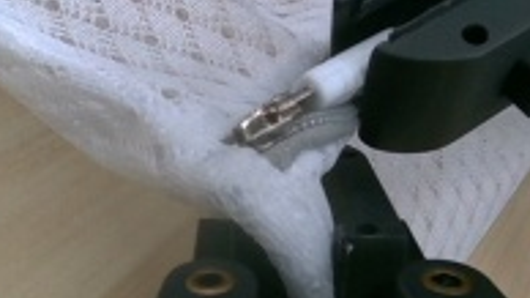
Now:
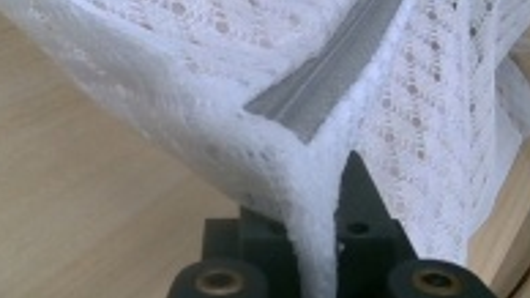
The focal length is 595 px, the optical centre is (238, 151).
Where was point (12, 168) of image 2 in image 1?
[10, 219]
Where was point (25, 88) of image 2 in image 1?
[20, 132]
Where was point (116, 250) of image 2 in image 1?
out of view
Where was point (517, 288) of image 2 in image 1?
out of view
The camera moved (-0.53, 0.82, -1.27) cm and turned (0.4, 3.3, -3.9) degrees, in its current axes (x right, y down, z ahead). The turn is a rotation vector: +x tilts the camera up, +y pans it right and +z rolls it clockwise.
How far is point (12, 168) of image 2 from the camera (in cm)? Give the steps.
In image 1: (10, 219)
Lens distortion: small
Without the rotation = (10, 219) rotated by (-0.4, -3.3, 3.9) degrees = (-35, 208)
Shift in x = -35 − 12 = -47 px
Pixels from centre = -35 − 238 = -273 px
Depth = (focal length × move right − pixels from centre × move ahead) / shift = (595 × (-0.53) − (-273) × (-1.27)) / (-47) = (-315.35 − 346.71) / (-47) = -662.06 / (-47) = 14.1 cm
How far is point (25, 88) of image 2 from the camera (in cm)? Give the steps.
In image 1: (20, 132)
Lens distortion: small
Without the rotation = (20, 132) rotated by (-0.4, -3.3, 3.9) degrees = (-18, 119)
Shift in x = -18 − 25 = -43 px
Pixels from centre = -18 − 238 = -256 px
Depth = (focal length × move right − pixels from centre × move ahead) / shift = (595 × (-0.53) − (-256) × (-1.27)) / (-43) = (-315.35 − 325.12) / (-43) = -640.47 / (-43) = 14.9 cm
